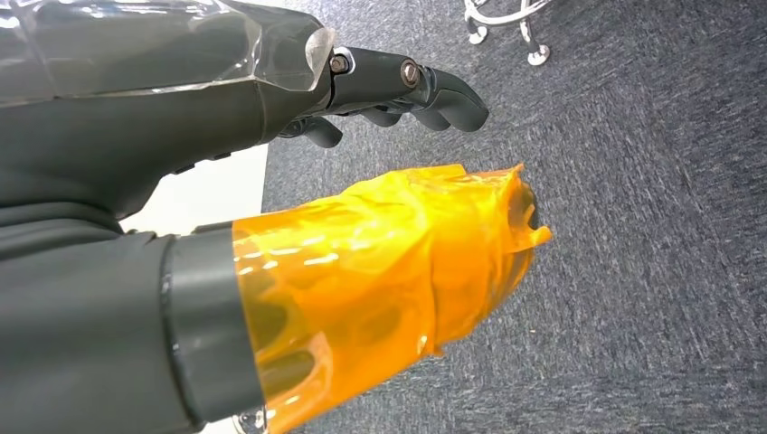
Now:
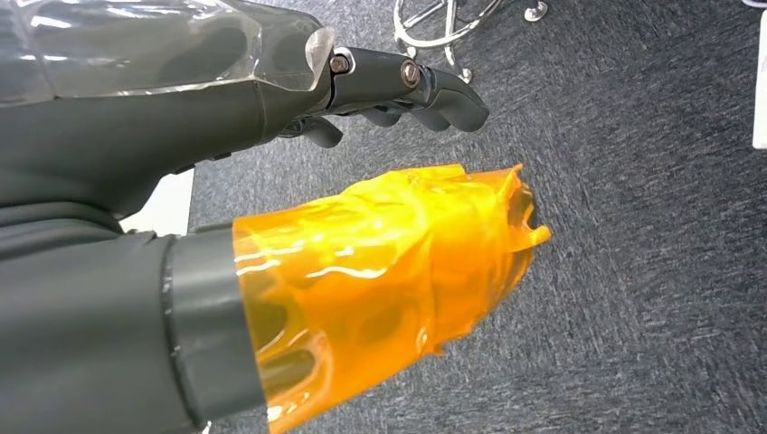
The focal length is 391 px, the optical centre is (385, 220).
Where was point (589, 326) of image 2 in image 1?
[689, 327]
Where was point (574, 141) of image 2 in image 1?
[673, 118]
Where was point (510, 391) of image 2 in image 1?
[592, 393]
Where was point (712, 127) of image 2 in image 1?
out of view
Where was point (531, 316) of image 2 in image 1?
[617, 312]
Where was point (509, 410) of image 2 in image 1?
[591, 412]
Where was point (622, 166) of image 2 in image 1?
[736, 145]
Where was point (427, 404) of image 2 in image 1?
[498, 399]
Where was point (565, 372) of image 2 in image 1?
[659, 377]
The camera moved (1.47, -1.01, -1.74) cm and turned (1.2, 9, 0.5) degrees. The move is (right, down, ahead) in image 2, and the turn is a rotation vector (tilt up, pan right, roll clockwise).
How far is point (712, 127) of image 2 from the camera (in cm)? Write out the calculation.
Same point in image 1: out of view, so can't triangulate
Estimated depth ≈ 60.2 cm
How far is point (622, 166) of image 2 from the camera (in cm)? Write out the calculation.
Same point in image 1: (736, 145)
Lens distortion: small
With the camera's turn undone = (736, 145) rotated by (-1.2, -9, -0.5) degrees = (637, 159)
Shift in x = 637 - 622 = 15 px
Pixels from centre = 637 - 385 = 252 px
Depth = (focal length × move right - pixels from centre × move ahead) / shift = (391 × 1.47 - 252 × (-1.74)) / 15 = (574.77 - (-438.48)) / 15 = 1013.25 / 15 = 67.5 cm
